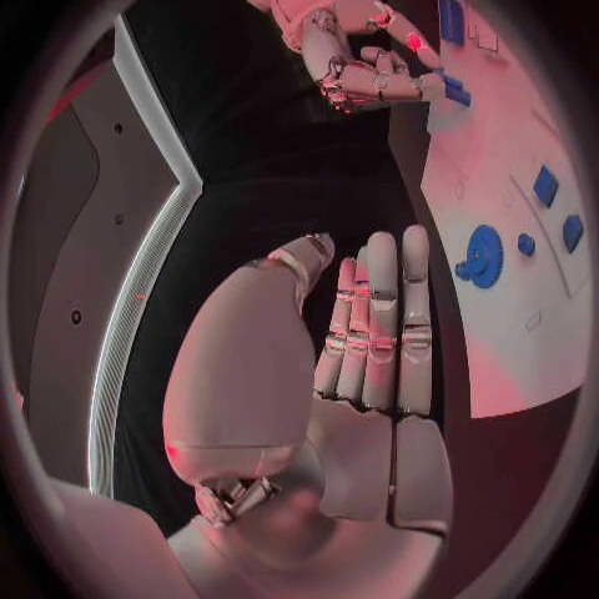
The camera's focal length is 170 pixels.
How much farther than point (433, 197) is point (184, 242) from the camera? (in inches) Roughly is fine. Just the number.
38

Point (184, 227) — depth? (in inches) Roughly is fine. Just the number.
53

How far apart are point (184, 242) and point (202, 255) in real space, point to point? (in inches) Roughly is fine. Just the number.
15

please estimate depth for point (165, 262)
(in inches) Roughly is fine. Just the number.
49

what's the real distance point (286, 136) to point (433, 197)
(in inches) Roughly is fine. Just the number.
44

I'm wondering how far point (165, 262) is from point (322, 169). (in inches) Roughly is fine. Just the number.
58

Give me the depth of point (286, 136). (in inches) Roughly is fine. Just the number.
39

